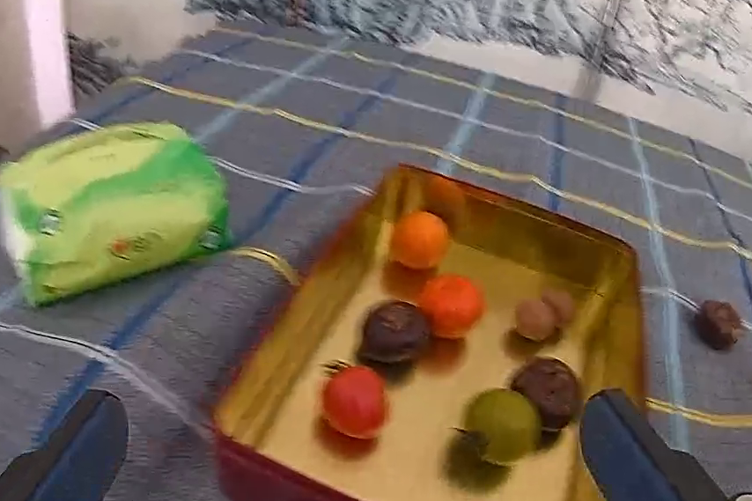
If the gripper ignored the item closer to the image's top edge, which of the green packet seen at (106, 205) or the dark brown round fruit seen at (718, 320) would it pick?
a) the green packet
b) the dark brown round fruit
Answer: b
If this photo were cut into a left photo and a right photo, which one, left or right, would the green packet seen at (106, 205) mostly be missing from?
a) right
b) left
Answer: a
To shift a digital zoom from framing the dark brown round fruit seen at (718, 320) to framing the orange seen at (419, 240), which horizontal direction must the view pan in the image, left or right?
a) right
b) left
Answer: b
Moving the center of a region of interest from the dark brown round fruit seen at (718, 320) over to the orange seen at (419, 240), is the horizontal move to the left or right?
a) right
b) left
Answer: b
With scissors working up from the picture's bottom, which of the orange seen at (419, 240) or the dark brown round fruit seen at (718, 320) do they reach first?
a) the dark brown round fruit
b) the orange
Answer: a
